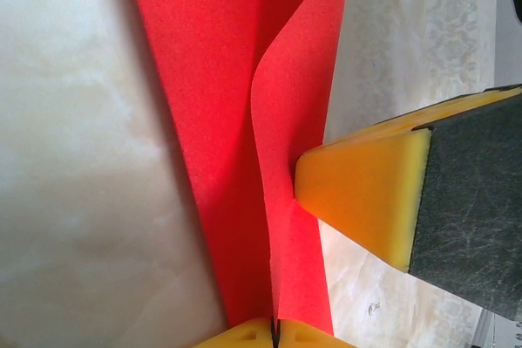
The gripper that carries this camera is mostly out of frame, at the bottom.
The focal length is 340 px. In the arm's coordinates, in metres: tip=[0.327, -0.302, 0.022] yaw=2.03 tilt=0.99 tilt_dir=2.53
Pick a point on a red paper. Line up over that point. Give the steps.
Red paper: pixel (210, 44)
Spot straight below the gripper: (257, 331)
Error right in the picture ≈ -0.020 m
Error up in the picture ≈ 0.073 m
Picture right, in the arm's axes = (cos(yaw), sin(yaw)) = (cos(2.03), sin(2.03)) = (-0.443, 0.896)
Picture up, in the arm's axes = (-sin(yaw), cos(yaw)) = (-0.896, -0.443)
Move = error right * picture right + error up * picture up = -0.020 * (-0.443, 0.896) + 0.073 * (-0.896, -0.443) = (-0.057, -0.050) m
Target = tip + move = (0.327, -0.302) + (-0.057, -0.050) = (0.270, -0.352) m
Distance to move = sqrt((-0.057)^2 + (-0.050)^2) = 0.076 m
Already lined up (within 0.02 m)? 0.076 >= 0.02, so no
